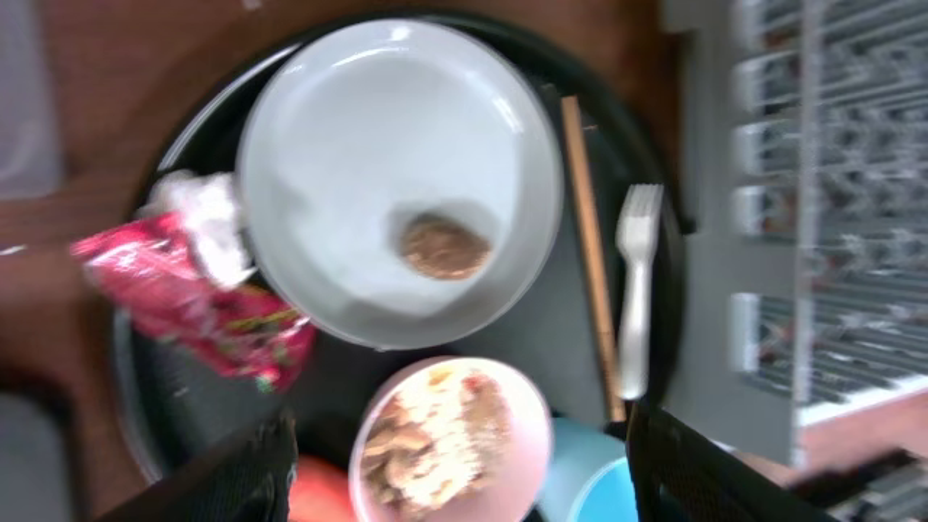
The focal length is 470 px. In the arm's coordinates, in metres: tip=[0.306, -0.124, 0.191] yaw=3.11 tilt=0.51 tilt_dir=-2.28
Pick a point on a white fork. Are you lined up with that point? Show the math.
White fork: at (635, 229)
Where the gripper would land: (354, 296)
Offset right in the image ≈ 0.202 m
Offset up in the image ≈ 0.040 m
Image right, in the arm's axes = (cos(yaw), sin(yaw)) = (cos(3.11), sin(3.11)) = (-1.000, 0.032)
Image up, in the arm's axes = (-sin(yaw), cos(yaw)) = (-0.032, -1.000)
Move = offset right × image right + offset up × image up = 0.202 × (-1.000, 0.032) + 0.040 × (-0.032, -1.000) = (-0.203, -0.034) m
New position = tip + move = (0.306, -0.124) + (-0.203, -0.034) = (0.103, -0.158) m
Length of the move = √((-0.203)² + (-0.034)²) = 0.206 m
Lined up (within 0.02 m)? 0.206 ≥ 0.02, so no
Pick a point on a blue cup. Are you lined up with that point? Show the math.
Blue cup: at (577, 470)
Where the gripper would land: (354, 296)
Offset right in the image ≈ 0.118 m
Offset up in the image ≈ -0.098 m
Image right, in the arm's axes = (cos(yaw), sin(yaw)) = (cos(3.11), sin(3.11)) = (-1.000, 0.032)
Image up, in the arm's axes = (-sin(yaw), cos(yaw)) = (-0.032, -1.000)
Move = offset right × image right + offset up × image up = 0.118 × (-1.000, 0.032) + (-0.098) × (-0.032, -1.000) = (-0.115, 0.102) m
New position = tip + move = (0.306, -0.124) + (-0.115, 0.102) = (0.191, -0.022) m
Length of the move = √((-0.115)² + 0.102²) = 0.154 m
Lined up (within 0.02 m)? 0.154 ≥ 0.02, so no
